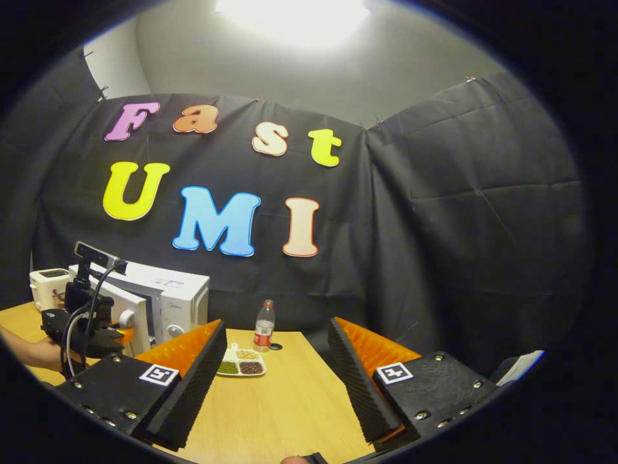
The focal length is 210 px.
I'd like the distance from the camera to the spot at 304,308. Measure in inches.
The spot at 304,308 is at a depth of 35.4 inches.
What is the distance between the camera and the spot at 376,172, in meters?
The camera is separated from the spot at 376,172 by 1.066 meters.
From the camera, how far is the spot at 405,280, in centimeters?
The depth of the spot at 405,280 is 81.2 centimeters.
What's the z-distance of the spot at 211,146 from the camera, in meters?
The depth of the spot at 211,146 is 0.818 meters.
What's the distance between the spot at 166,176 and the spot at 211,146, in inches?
Going straight from the spot at 166,176 to the spot at 211,146 covers 10.5 inches.
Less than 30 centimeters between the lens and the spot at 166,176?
No
